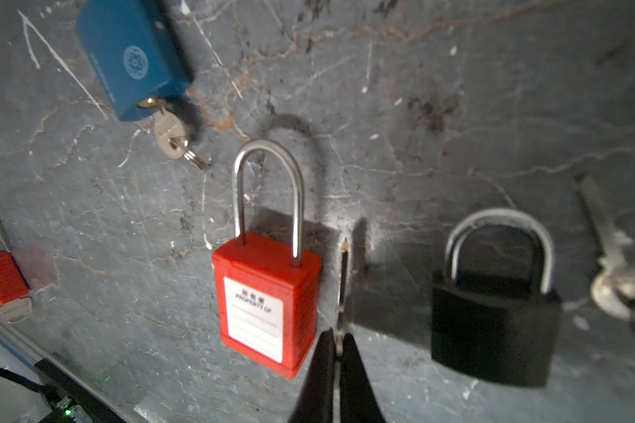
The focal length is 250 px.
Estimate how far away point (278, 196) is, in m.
0.100
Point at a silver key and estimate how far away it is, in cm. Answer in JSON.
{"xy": [628, 275], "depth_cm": 6.4}
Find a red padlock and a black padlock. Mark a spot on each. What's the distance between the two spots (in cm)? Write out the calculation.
Red padlock: at (265, 273), depth ≈ 8.8 cm
Black padlock: at (496, 321), depth ≈ 6.8 cm
Offset in the image plane ≈ 7.0 cm
Depth offset = 8.8 - 6.8 = 2.0 cm
Straight-line distance = √(offset in the image plane² + depth offset²) = √(7.0² + 2.0²) = 7.3 cm
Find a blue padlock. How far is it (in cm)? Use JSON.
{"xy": [123, 33], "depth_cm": 8.6}
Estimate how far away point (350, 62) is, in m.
0.075
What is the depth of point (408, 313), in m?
0.093
